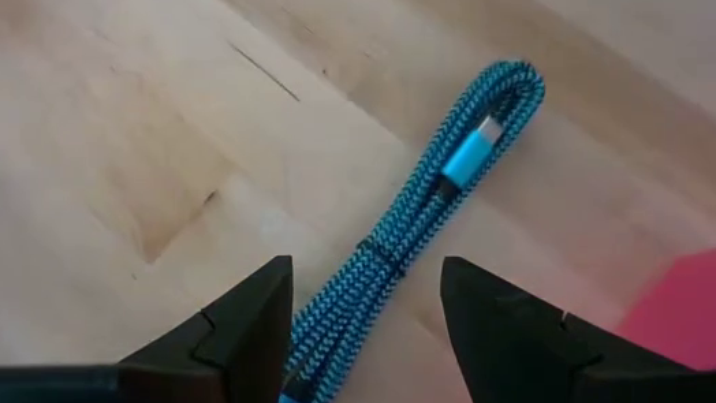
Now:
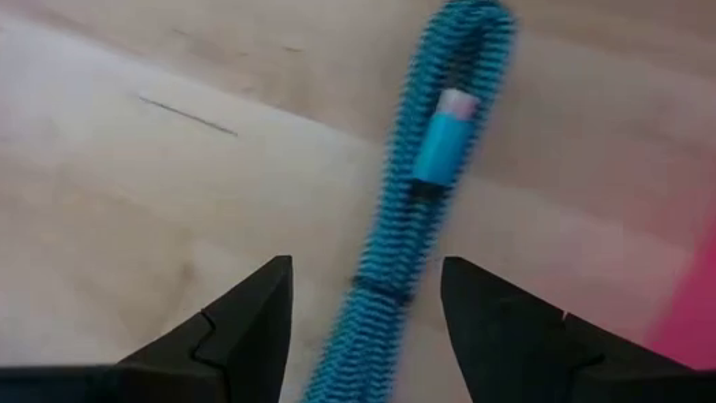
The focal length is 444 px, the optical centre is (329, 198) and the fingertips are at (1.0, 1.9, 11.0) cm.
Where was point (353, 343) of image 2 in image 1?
[344, 294]
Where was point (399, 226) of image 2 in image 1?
[416, 208]
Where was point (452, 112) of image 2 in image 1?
[485, 134]
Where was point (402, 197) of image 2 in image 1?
[425, 186]
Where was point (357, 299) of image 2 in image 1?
[360, 258]
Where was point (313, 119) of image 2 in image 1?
[369, 113]
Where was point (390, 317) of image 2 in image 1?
[381, 282]
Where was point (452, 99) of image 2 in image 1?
[489, 124]
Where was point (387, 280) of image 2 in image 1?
[390, 250]
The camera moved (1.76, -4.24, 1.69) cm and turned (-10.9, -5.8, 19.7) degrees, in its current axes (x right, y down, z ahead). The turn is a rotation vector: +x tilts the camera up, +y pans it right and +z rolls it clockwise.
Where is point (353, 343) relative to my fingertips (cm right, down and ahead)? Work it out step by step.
Same point in image 1: (344, 294)
Lens distortion: small
Corrected for the turn = (344, 294) rotated by (10.9, 5.8, -19.7) degrees = (405, 192)
Parallax in y = 192 - 343 = -151 px
Pixels from centre = 192 - 198 = -6 px
Depth = (focal length * move down - pixels from centre * move ahead) / parallax = (444 * (-4.24) - (-6) * 1.69) / (-151) = (-1882.56 - (-10.14)) / (-151) = -1872.42 / (-151) = 12.4 cm
Right of the camera = (x - centre x) * depth / focal length = (353 - 329) * 12.4 / 444 = 0.7 cm
Down from the camera = (y - centre y) * depth / focal length = (343 - 198) * 12.4 / 444 = 4.0 cm
Offset = (right, down, depth) - fingertips = (0.7, 4.0, 12.4) - (1.0, 1.9, 11.0) = (-0.3, 2.1, 1.4) cm
Would closing now pinch that exact spot? no
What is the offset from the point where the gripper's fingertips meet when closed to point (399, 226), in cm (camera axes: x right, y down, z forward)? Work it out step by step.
Same point in image 1: (416, 208)
Lens distortion: small
Corrected for the turn = (416, 208) rotated by (10.9, 5.8, -19.7) degrees = (449, 84)
Parallax in y = 84 - 226 = -142 px
Pixels from centre = 84 - 198 = -114 px
Depth = (focal length * move down - pixels from centre * move ahead) / parallax = (444 * (-4.24) - (-114) * 1.69) / (-142) = (-1882.56 - (-192.66)) / (-142) = -1689.9 / (-142) = 11.9 cm
Right of the camera = (x - centre x) * depth / focal length = (399 - 329) * 11.9 / 444 = 1.9 cm
Down from the camera = (y - centre y) * depth / focal length = (226 - 198) * 11.9 / 444 = 0.8 cm
Offset = (right, down, depth) - fingertips = (1.9, 0.8, 11.9) - (1.0, 1.9, 11.0) = (0.9, -1.1, 0.9) cm
Would closing now pinch that exact spot? maybe
